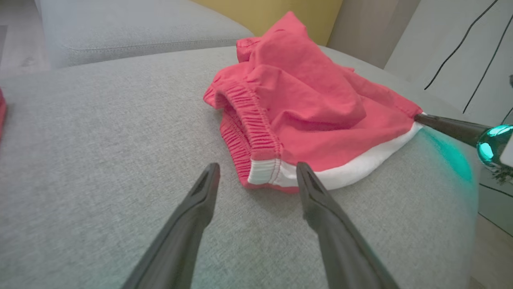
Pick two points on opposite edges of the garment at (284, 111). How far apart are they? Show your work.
Actual span ≈ 15.9 cm
Edge pixels: (225, 68), (368, 173)
Span in pixels = √((368 − 225)² + (173 − 68)²) = 177 px
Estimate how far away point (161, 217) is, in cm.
11.4
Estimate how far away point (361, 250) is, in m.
0.061
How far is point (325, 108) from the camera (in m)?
0.158
